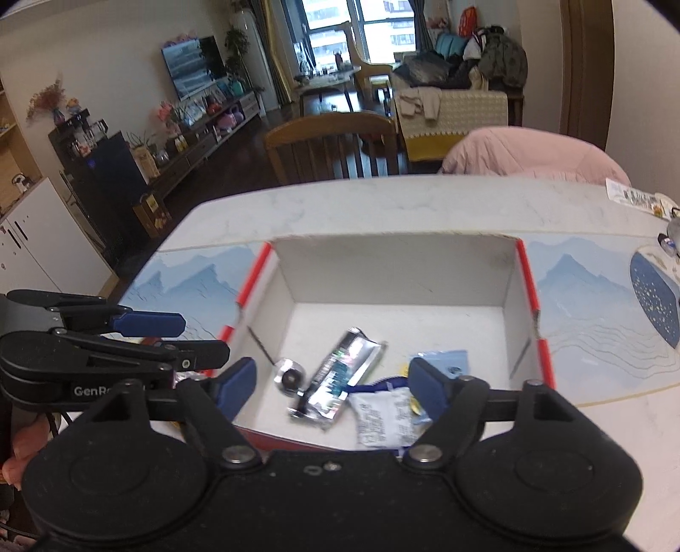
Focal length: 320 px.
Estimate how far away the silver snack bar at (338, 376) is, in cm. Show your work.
Actual span ≈ 10.9 cm
Endpoints: (307, 419), (368, 338)
Span in pixels = sqrt((368 - 307)^2 + (419 - 338)^2) = 101 px
Depth = focal length * actual span / span in pixels = 320 * 10.9 / 101 = 34.5 cm
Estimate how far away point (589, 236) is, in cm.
39.7
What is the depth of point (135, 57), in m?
2.00
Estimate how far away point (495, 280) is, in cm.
32.8
